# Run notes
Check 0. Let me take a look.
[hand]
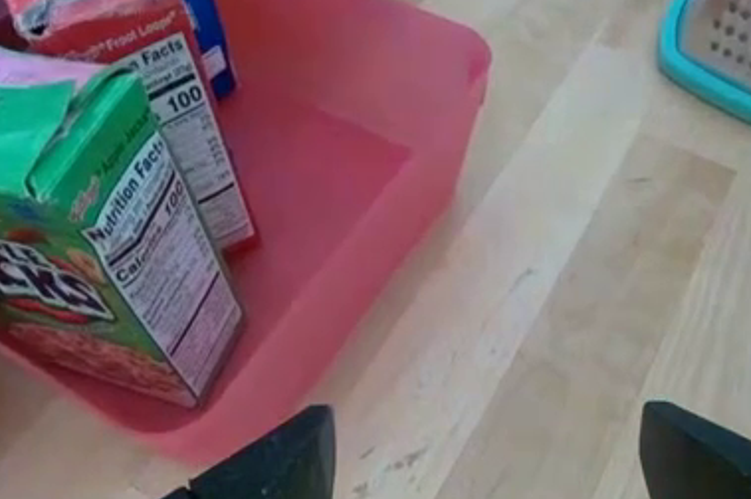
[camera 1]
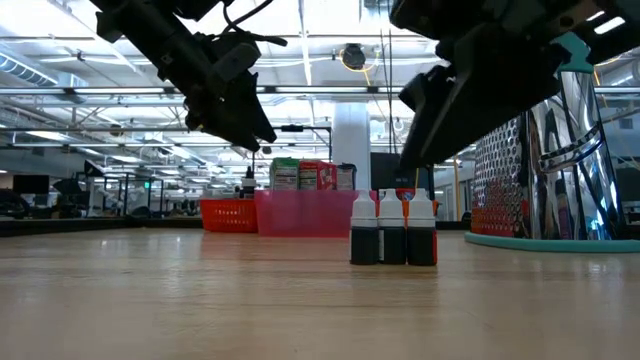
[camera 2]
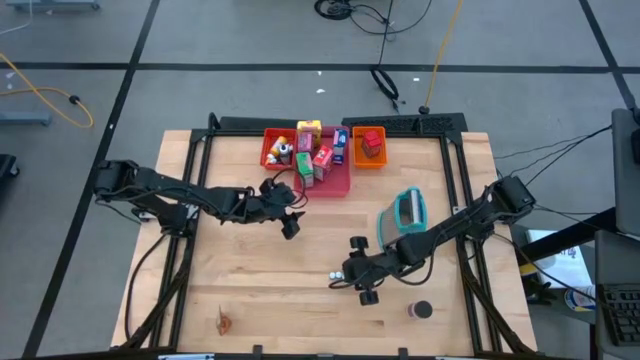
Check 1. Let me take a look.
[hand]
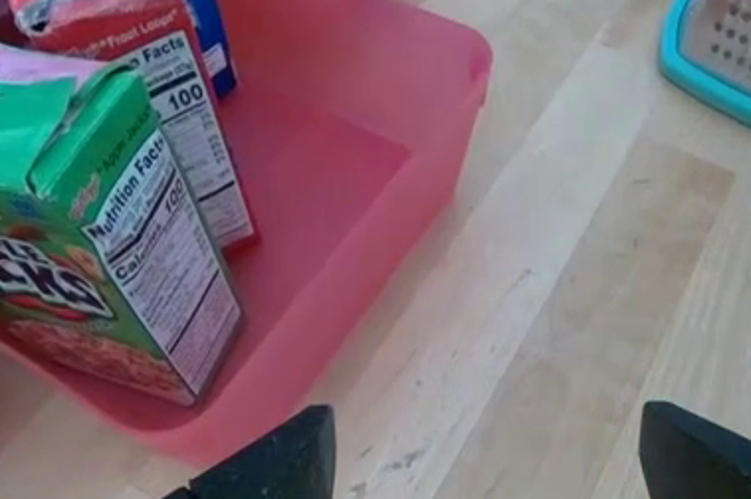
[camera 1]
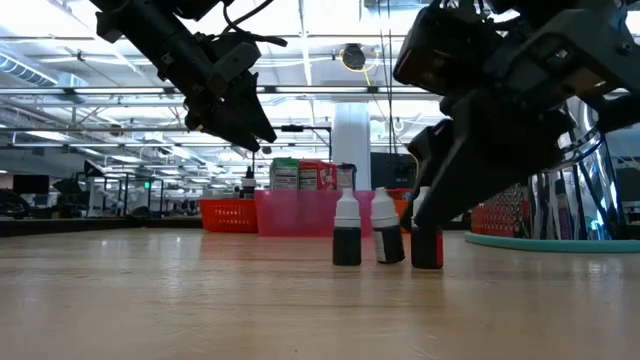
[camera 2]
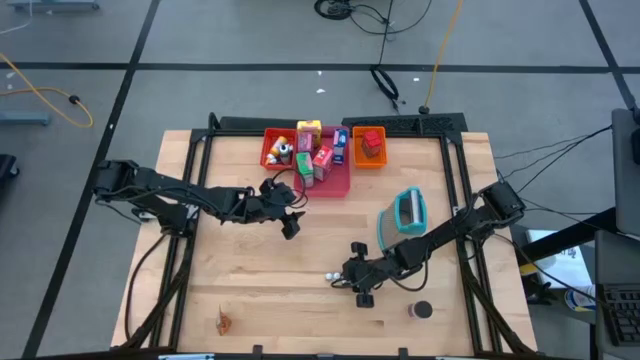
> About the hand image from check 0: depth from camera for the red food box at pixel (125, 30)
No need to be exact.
0.17 metres
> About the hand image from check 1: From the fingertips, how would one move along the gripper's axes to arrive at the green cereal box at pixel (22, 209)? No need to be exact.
0.10 metres left, 0.03 metres up, 0.04 metres forward
